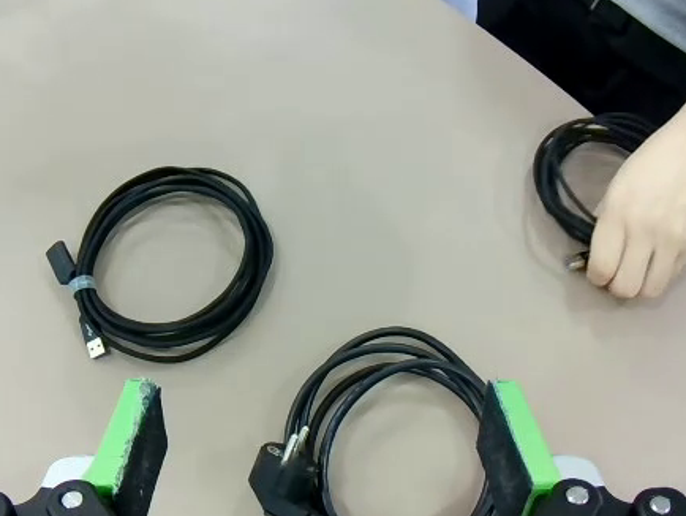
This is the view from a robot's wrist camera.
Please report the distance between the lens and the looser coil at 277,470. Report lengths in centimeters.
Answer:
30.9 cm.
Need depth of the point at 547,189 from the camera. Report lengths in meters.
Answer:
0.436 m.
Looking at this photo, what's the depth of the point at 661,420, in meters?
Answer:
0.367 m.
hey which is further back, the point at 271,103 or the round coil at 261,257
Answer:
The point at 271,103.
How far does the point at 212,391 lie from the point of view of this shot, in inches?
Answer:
14.6 in.
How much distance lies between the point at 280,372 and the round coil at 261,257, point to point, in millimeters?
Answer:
84 mm.
